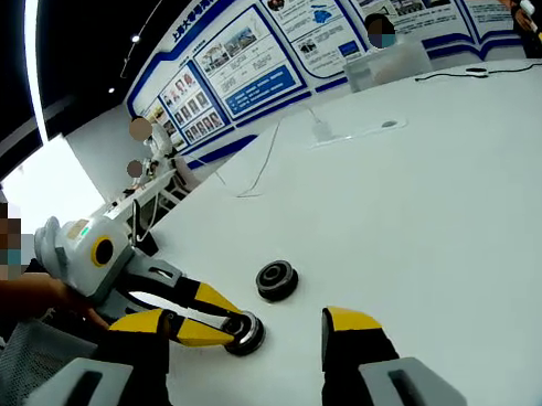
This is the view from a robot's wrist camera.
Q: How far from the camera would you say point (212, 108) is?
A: 289.4 centimetres
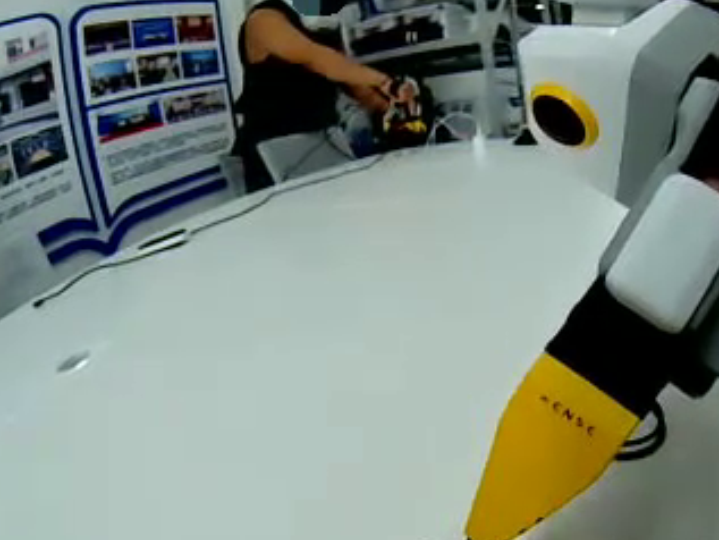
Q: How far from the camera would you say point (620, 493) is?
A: 14.2 centimetres
